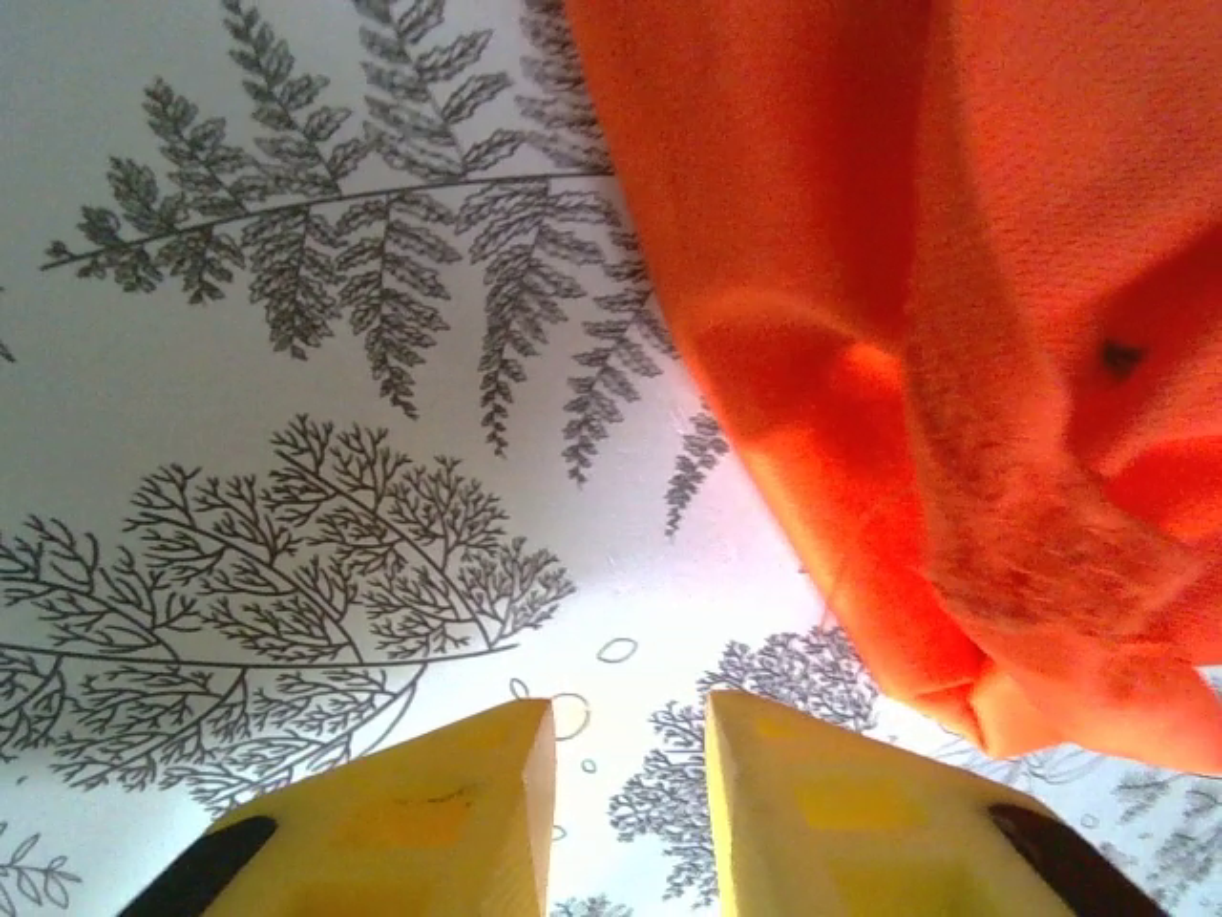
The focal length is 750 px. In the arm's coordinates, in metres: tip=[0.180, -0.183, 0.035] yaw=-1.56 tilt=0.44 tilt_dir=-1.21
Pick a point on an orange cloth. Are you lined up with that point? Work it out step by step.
Orange cloth: at (821, 148)
Spot straight below the gripper: (570, 643)
Offset right in the picture ~ 0.029 m
Offset up in the picture ~ 0.069 m
Picture right, in the arm's axes = (cos(yaw), sin(yaw)) = (cos(-1.56), sin(-1.56)) = (0.011, -1.000)
Picture up, in the arm's axes = (-sin(yaw), cos(yaw)) = (1.000, 0.011)
Move = offset right * picture right + offset up * picture up = 0.029 * (0.011, -1.000) + 0.069 * (1.000, 0.011) = (0.069, -0.028) m
Goal = tip + move = (0.180, -0.183) + (0.069, -0.028) = (0.249, -0.211) m
Length of the move = sqrt(0.069**2 + (-0.028)**2) = 0.074 m
Lined up (within 0.02 m)? 0.074 >= 0.02, so no
